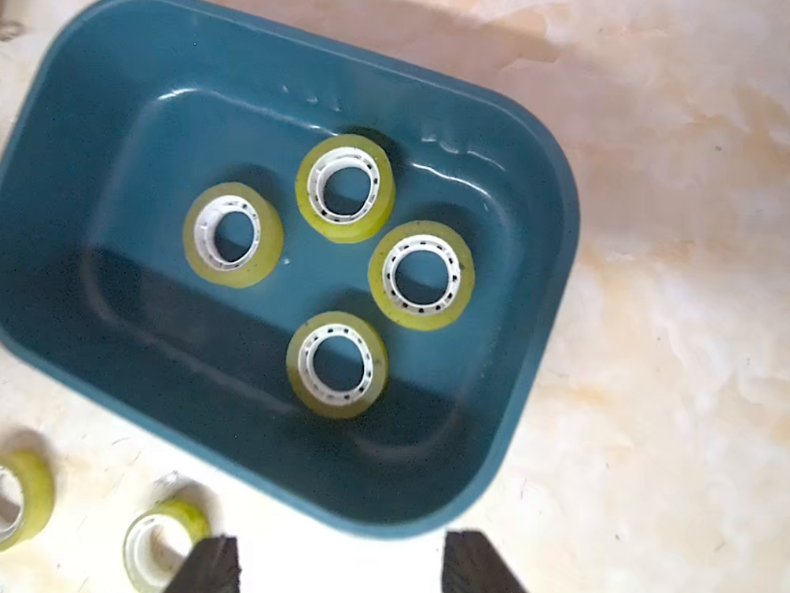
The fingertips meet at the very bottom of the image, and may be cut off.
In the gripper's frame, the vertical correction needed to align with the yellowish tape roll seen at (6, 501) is 15.0 cm down.
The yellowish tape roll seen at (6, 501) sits 28.1 cm from the gripper's fingertips.
